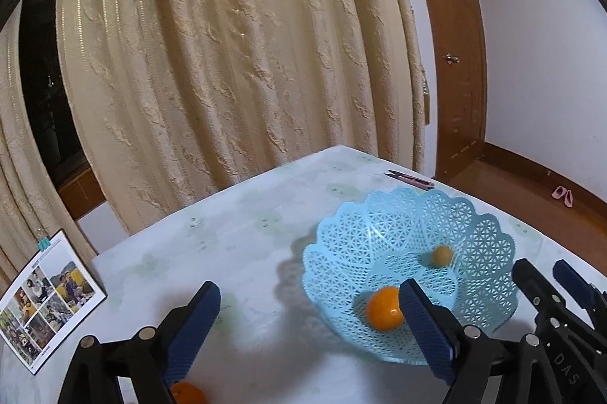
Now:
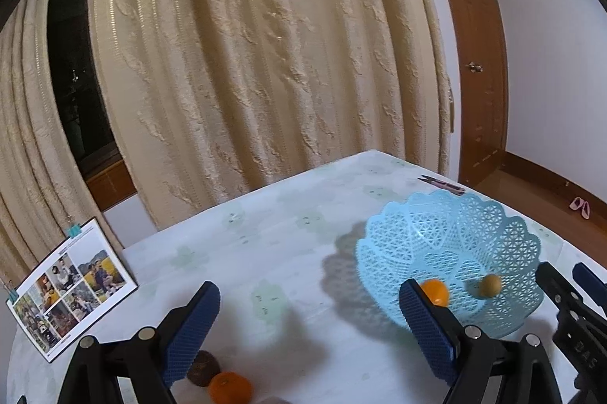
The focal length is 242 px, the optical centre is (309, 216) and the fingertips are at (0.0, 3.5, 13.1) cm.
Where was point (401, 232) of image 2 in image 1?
[359, 234]
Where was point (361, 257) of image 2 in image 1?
[309, 264]
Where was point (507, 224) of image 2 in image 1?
[478, 223]
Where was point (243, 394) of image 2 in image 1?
out of view
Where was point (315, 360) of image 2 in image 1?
[266, 371]
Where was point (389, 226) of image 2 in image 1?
[345, 228]
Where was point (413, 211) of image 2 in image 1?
[372, 211]
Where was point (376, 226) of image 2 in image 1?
[329, 229]
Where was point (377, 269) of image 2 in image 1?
[330, 276]
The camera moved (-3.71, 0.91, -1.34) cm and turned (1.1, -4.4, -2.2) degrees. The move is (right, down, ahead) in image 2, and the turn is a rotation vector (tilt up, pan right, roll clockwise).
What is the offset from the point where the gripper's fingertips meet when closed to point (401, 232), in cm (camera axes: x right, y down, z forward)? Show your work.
In image 1: (359, 234)
Lens distortion: too large to triangulate
Estimated depth ≈ 28.9 cm
Right of the camera ≈ 11.7 cm
Down from the camera ≈ 2.0 cm
Offset = (right, down, depth) - fingertips = (11.7, 2.0, 28.9) - (0.0, 3.5, 13.1) = (11.7, -1.5, 15.8) cm
Between the fingers? no
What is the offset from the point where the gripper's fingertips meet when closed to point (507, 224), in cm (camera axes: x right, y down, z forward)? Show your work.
In image 1: (478, 223)
Lens distortion: noticeable, but triangulation still works here
Without the rotation = (478, 223) rotated by (-1.1, 4.4, 2.2) degrees = (507, 235)
Shift in y = 235 - 224 = 11 px
Pixels from centre = 235 - 216 = 19 px
Depth = (focal length × move down - pixels from centre × move ahead) / shift = (242 × 0.91 - 19 × (-1.34)) / 11 = (220.22 - (-25.46)) / 11 = 245.68 / 11 = 22.3 cm
Right of the camera ≈ 24.5 cm
Down from the camera ≈ 1.1 cm
Offset = (right, down, depth) - fingertips = (24.5, 1.1, 22.3) - (0.0, 3.5, 13.1) = (24.5, -2.4, 9.2) cm
Between the fingers? no
